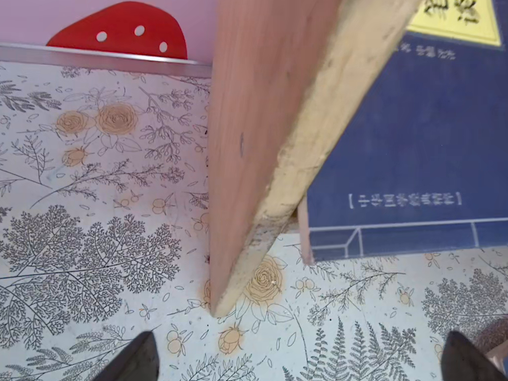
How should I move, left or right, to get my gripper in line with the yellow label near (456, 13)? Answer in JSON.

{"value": "right"}

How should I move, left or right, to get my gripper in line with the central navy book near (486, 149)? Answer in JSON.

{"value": "right"}

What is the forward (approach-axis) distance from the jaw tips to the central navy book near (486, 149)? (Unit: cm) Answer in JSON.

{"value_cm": 6.7}

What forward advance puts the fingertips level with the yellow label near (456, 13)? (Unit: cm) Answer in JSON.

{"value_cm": 11.1}

